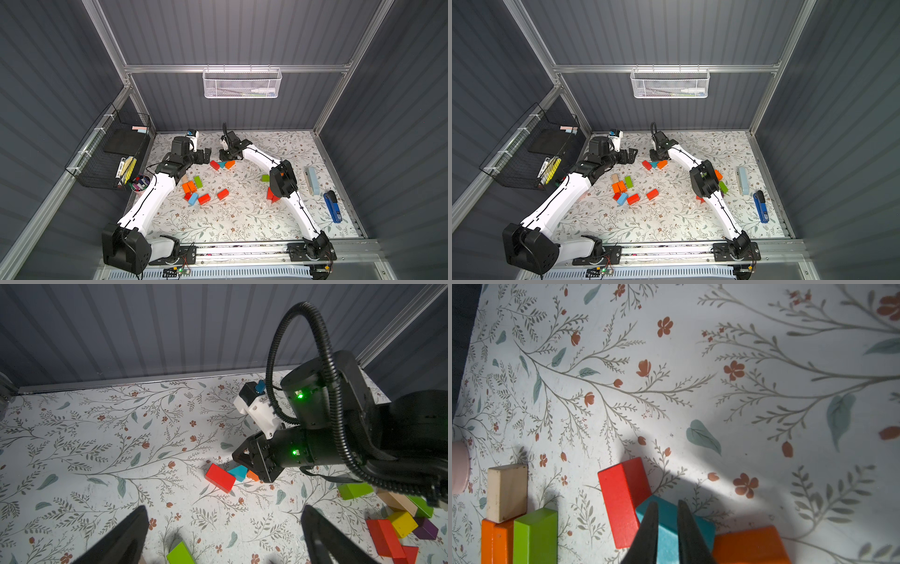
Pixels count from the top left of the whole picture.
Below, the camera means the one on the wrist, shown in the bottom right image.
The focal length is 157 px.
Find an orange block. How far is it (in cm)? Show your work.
Location: (750, 546)
Endpoints: (713, 545), (783, 545)
Span in the image = 783 − 713 = 70 px
Physical span ≈ 4.3 cm
Depth = focal length × physical span ÷ span in the image = 157 × 4.3 ÷ 70 = 9.6 cm
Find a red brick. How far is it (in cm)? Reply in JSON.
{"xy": [621, 502], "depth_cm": 12.1}
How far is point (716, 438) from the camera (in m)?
0.124
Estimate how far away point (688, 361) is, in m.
0.135
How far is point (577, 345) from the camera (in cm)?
18.7
